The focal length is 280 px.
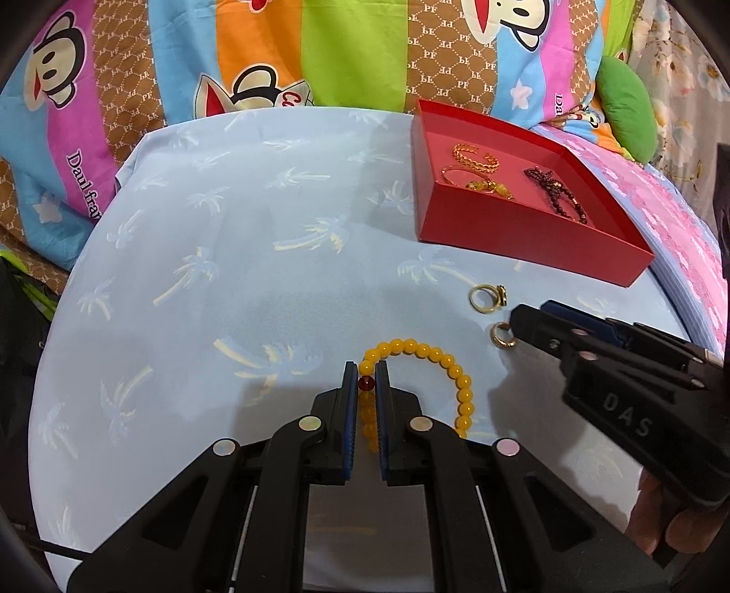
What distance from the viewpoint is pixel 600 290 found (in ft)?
0.62

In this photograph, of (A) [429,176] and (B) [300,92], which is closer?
(A) [429,176]

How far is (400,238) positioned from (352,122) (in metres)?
0.22

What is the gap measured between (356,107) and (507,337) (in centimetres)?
35.4

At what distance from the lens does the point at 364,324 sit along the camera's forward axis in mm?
155

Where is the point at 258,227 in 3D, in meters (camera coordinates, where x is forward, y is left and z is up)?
(0.197, 0.080, 0.052)

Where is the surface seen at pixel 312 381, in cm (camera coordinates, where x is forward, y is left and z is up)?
(13.3, 2.6, -4.2)

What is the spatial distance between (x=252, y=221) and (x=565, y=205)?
1.146 feet

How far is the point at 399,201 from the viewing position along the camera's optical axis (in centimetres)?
22.7

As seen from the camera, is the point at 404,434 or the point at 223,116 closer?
the point at 404,434

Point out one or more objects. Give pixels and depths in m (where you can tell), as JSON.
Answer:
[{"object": "light blue cloth", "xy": [204, 273], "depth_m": 0.167}, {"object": "bright cartoon-print quilt", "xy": [274, 54]}, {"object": "yellow bead bracelet", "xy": [439, 357]}, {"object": "red box", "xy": [525, 231], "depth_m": 0.175}]

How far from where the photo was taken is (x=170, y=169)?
0.25 metres

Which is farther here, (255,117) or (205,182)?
(255,117)

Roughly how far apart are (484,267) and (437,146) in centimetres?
20.5

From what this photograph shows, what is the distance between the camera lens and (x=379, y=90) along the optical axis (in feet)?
1.03

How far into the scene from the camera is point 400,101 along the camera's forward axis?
32.6 cm

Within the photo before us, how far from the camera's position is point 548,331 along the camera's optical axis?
0.11 metres

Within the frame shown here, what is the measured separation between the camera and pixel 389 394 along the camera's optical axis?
0.09 metres
